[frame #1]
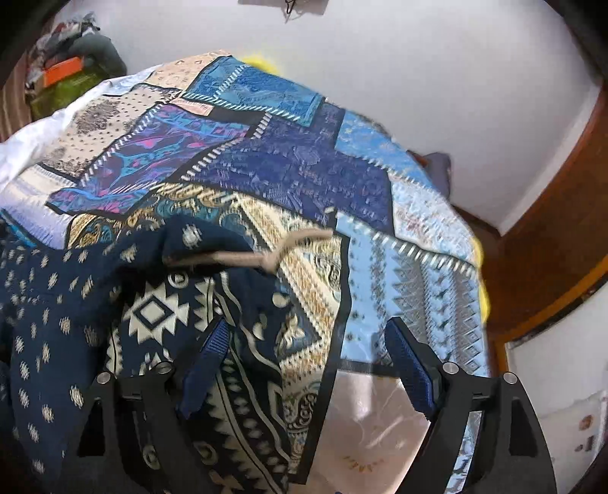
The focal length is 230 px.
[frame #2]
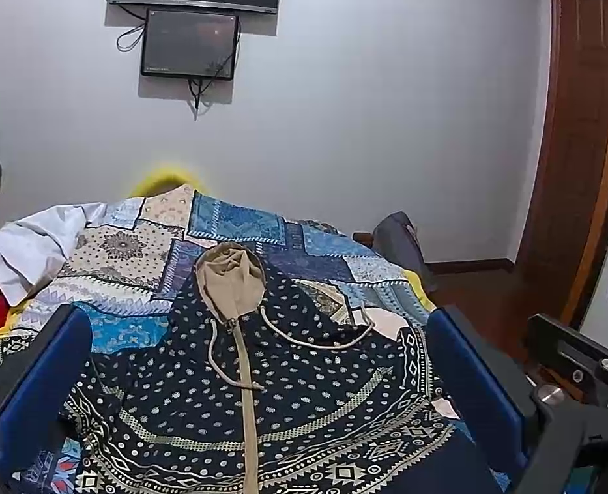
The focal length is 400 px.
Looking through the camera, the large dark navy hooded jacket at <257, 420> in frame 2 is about 18.1 inches away.
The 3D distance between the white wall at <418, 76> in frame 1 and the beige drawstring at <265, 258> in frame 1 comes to 49.9 inches.
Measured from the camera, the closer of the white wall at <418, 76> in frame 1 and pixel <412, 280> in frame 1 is pixel <412, 280> in frame 1.
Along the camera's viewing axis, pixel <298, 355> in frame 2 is 23.6 inches out.
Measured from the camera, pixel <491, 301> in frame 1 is 42.5 inches away.
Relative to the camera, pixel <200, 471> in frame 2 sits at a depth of 14.7 inches.
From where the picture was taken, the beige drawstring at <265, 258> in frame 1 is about 5.4 inches away.
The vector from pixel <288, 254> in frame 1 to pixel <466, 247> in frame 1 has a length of 9.0 inches.
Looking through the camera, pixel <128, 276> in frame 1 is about 3.9 inches away.
